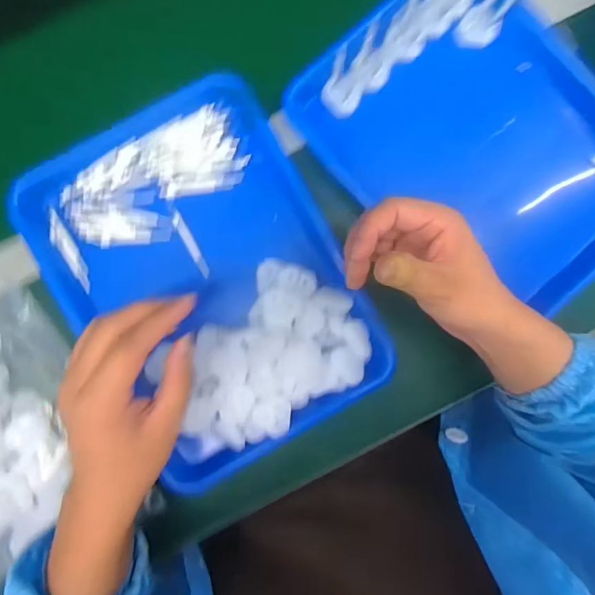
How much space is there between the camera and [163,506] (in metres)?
0.426

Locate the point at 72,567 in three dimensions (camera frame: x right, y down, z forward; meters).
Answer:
(-0.156, 0.186, 0.308)

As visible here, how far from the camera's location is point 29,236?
1.338 ft

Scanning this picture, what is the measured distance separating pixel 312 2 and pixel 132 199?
506 millimetres

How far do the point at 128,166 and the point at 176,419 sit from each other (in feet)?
0.823

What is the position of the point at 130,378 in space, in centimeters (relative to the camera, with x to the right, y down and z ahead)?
(-10.7, 5.1, 28.3)

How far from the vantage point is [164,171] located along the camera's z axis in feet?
1.386

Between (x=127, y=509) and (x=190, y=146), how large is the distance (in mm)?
315

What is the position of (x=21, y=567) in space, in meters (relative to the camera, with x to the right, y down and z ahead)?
(-0.197, 0.192, 0.317)

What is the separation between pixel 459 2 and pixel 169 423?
1.504ft

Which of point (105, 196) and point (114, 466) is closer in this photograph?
point (114, 466)

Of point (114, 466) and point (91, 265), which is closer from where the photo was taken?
point (114, 466)

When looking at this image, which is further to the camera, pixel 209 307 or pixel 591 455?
pixel 209 307

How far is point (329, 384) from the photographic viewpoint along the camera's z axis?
415 millimetres

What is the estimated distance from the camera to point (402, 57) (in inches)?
16.83

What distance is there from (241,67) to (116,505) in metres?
0.670

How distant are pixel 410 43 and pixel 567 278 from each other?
0.275 m

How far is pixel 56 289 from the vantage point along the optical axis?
407 mm

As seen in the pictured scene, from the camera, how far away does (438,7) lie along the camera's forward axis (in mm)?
409

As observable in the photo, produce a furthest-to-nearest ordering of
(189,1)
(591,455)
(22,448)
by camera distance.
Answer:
(189,1)
(22,448)
(591,455)

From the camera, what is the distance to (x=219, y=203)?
432 millimetres

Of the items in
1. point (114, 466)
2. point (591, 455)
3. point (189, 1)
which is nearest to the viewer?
point (114, 466)

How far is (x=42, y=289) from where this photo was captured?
0.398 meters
